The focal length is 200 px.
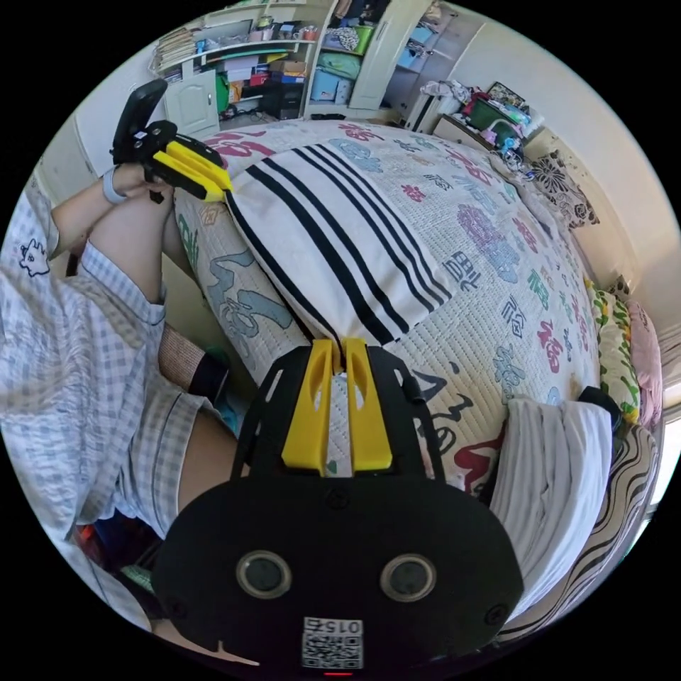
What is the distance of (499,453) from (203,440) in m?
0.413

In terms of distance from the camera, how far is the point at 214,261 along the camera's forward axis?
8.30 inches

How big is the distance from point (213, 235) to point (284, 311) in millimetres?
154

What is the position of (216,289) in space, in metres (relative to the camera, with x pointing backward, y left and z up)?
(-0.225, 0.164, 0.070)

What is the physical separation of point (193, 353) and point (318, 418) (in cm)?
39.7

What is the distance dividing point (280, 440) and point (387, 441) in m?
0.038

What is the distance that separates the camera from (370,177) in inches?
10.86

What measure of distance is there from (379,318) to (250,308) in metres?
0.137

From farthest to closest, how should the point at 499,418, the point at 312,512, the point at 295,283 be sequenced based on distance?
the point at 499,418 > the point at 295,283 > the point at 312,512

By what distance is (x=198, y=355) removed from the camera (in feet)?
1.124

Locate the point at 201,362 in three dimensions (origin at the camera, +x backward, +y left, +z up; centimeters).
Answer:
(-34.2, 28.3, -4.0)

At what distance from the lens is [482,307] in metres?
0.247

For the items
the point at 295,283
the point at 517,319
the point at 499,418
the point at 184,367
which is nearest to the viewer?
the point at 295,283

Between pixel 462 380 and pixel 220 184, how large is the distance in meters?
0.388

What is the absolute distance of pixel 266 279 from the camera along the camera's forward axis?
194 millimetres

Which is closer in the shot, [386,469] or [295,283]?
[386,469]

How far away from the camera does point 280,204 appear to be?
18.5cm

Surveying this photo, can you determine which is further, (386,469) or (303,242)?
(303,242)

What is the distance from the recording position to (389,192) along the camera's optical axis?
0.271m

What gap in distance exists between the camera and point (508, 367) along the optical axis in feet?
0.765

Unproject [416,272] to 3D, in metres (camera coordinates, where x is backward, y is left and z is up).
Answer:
(-0.222, -0.091, 0.085)

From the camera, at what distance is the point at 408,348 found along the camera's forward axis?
0.210 meters

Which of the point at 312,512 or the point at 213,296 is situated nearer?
the point at 312,512
